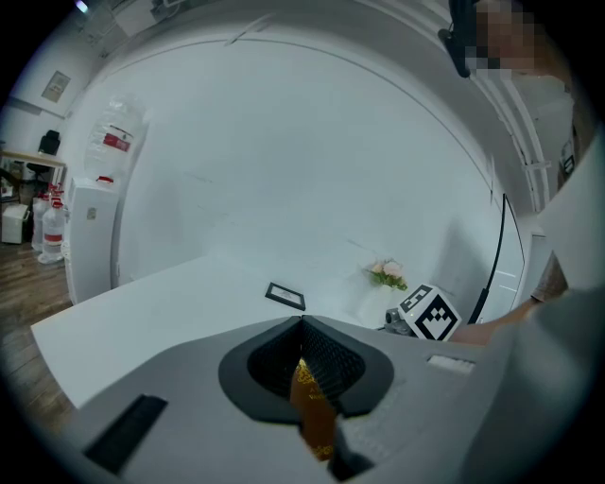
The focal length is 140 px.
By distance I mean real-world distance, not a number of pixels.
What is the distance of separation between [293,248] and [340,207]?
27.0 centimetres

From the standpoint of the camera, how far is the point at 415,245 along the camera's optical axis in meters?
0.648

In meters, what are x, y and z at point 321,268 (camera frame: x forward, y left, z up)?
(0.614, -0.084, -0.122)

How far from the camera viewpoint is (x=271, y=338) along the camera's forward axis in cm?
6.6

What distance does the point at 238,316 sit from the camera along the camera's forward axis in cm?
32.7

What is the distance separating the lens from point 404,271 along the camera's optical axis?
653mm

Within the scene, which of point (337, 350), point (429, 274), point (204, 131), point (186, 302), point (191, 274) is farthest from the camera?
point (429, 274)

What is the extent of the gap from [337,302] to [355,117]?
3.084ft

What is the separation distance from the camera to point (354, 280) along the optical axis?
2.071 ft

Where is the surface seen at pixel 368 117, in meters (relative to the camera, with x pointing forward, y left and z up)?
(0.576, -0.348, 0.659)

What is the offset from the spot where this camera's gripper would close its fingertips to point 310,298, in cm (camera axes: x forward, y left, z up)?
(51.1, -2.8, -20.6)

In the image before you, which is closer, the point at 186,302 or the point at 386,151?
the point at 186,302

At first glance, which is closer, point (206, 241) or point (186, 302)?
point (186, 302)

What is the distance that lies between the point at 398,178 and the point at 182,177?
1064 mm

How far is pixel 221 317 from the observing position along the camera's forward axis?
29.4cm

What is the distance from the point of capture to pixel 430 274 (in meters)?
0.676

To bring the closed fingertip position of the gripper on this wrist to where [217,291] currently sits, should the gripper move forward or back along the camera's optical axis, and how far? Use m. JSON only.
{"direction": "forward", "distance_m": 0.271}

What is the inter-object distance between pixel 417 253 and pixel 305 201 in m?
0.658

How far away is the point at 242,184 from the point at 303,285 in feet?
1.679

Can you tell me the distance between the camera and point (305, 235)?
0.596m

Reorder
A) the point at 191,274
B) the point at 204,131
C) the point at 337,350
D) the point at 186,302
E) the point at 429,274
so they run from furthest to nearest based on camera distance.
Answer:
the point at 429,274, the point at 204,131, the point at 191,274, the point at 186,302, the point at 337,350

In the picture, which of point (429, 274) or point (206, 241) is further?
point (429, 274)

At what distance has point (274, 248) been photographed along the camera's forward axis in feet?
1.938

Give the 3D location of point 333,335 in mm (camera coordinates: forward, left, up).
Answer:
(71, -17, -53)

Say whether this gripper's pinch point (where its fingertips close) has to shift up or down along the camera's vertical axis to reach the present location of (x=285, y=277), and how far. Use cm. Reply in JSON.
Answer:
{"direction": "down", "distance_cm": 10.4}

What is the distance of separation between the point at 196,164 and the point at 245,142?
0.256 m

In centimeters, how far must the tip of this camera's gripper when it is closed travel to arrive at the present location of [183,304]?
34.0
